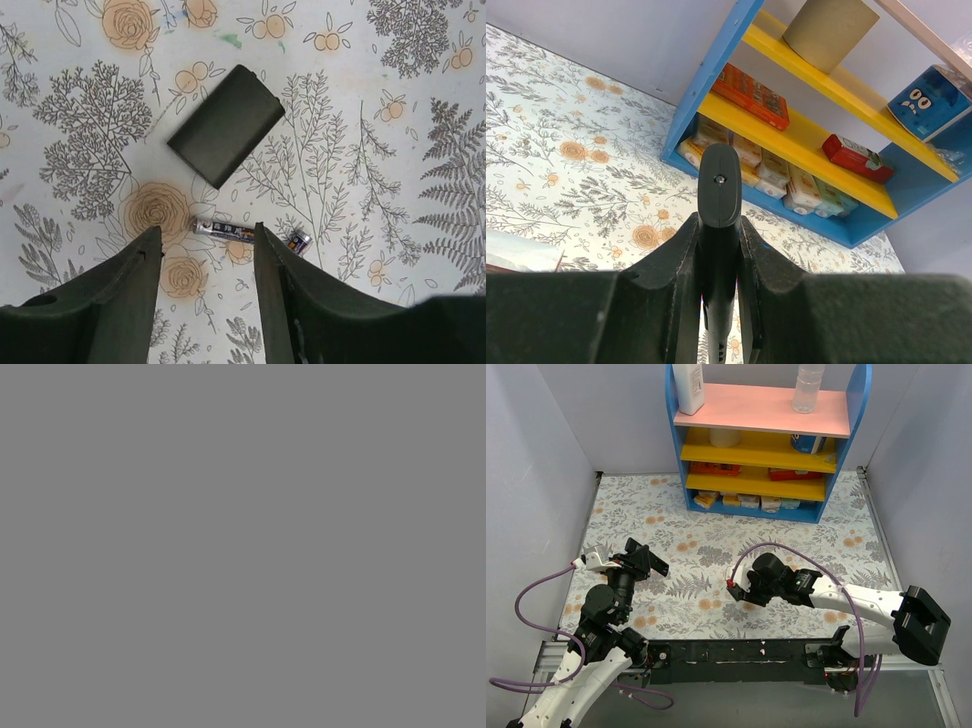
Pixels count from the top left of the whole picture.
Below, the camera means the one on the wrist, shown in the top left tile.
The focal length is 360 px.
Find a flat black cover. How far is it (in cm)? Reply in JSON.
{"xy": [226, 126], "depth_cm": 20.0}
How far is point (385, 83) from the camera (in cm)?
22.2
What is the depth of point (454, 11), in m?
0.224
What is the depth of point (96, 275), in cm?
9.1
